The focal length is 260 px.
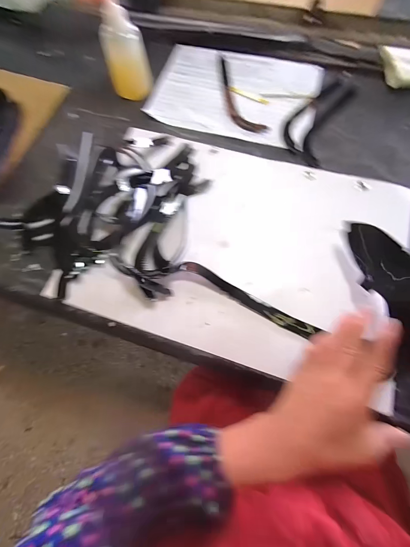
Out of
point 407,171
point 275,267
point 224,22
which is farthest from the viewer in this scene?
point 224,22

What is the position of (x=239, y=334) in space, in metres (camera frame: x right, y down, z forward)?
(0.047, 0.082, 0.347)

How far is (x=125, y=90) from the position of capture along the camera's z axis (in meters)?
0.48

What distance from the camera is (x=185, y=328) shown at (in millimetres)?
349

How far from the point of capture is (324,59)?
50.1cm

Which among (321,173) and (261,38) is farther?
(261,38)

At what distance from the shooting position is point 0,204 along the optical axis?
1.404ft

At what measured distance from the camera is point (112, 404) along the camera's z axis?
1.06 m

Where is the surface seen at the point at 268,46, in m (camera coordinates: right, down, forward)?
(0.129, -0.464, 0.529)

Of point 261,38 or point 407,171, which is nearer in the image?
point 407,171

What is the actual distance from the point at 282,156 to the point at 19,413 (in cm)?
134.2

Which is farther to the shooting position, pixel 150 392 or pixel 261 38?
pixel 150 392

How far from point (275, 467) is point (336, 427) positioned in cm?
6.3

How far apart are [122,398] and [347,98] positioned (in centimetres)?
118.1

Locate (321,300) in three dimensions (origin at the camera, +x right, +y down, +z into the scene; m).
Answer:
(0.150, 0.034, 0.332)

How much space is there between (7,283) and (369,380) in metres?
0.47

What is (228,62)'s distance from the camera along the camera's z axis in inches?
20.07

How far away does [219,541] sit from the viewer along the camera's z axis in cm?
22.7

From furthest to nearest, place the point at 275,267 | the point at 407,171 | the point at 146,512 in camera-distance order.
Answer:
1. the point at 407,171
2. the point at 275,267
3. the point at 146,512

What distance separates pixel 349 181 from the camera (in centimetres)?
40.1

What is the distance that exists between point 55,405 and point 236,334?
1.09 metres

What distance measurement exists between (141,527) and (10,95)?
0.69m

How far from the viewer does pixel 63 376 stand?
1.09 metres
